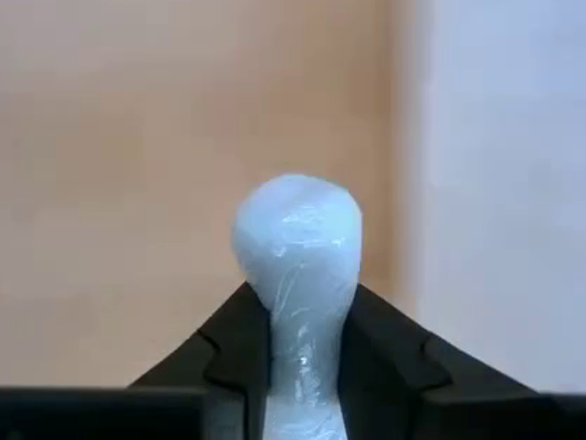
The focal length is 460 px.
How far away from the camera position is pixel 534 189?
0.298 m

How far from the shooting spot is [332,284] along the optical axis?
0.085m

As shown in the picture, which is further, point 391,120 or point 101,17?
point 391,120

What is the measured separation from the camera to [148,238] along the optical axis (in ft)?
0.678

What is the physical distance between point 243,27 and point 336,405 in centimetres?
17.1

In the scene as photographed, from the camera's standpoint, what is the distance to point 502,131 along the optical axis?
27.6 cm

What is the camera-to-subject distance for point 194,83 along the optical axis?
0.658 feet

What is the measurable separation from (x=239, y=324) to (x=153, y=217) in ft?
0.468

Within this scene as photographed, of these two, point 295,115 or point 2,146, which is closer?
point 2,146

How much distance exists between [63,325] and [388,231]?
0.173 m

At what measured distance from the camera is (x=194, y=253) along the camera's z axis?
0.716 feet

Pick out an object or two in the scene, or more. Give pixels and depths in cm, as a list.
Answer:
- short white tube [297, 257]: 8.4 cm

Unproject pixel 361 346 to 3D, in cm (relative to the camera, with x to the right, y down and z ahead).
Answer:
(1.1, 2.0, 7.5)

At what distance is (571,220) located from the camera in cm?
31.9

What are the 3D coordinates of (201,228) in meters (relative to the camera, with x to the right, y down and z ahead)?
(-0.045, 0.004, 0.217)

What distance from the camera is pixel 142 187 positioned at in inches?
7.91

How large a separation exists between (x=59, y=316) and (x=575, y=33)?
324 mm
